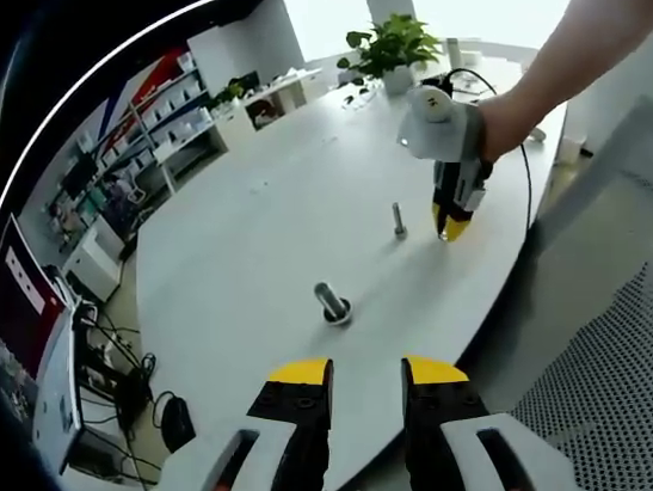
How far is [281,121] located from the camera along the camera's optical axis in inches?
44.67

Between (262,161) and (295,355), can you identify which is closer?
(295,355)

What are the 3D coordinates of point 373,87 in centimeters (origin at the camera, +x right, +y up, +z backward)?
(20.7, 79.3, -107.8)

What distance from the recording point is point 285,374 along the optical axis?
0.299ft

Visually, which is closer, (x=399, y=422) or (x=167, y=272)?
(x=399, y=422)

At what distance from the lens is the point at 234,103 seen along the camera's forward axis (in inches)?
117.69

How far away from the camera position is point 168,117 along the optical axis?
13.865 feet

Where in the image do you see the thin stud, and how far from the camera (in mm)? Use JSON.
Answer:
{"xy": [399, 220], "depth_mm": 350}

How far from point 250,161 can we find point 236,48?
559.6 cm

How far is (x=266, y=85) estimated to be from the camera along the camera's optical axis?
3363mm

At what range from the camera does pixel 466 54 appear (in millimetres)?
1018

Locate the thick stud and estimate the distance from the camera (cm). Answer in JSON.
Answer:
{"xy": [331, 302], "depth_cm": 27.7}

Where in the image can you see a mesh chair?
(632,315)

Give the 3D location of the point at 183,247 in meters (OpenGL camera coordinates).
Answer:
(-0.392, -0.006, -0.610)

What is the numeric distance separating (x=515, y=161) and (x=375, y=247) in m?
0.355

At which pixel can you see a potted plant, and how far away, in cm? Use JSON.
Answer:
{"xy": [392, 47], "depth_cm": 71.4}

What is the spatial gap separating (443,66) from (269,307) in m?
1.341

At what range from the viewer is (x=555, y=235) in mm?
238

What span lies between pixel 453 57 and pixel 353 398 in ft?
4.266

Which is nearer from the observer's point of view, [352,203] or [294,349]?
[294,349]

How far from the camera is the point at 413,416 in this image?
0.215ft
